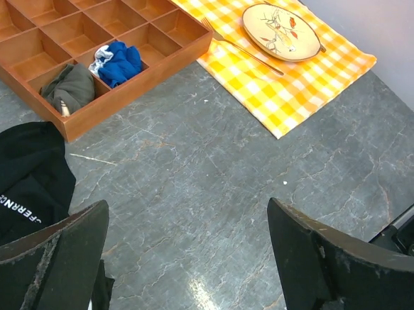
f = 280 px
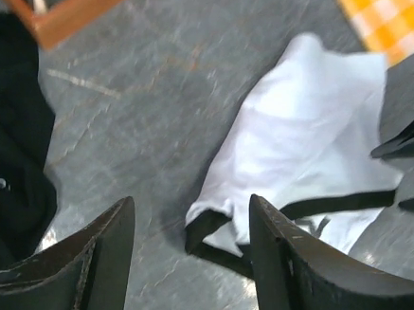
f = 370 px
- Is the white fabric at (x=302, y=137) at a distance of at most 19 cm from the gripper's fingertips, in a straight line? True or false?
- False.
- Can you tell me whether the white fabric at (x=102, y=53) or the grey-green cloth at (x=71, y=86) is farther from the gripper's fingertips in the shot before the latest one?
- The white fabric.
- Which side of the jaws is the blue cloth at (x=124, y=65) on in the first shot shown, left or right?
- Left.
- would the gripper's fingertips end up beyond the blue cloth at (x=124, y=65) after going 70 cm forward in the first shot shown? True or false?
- True.
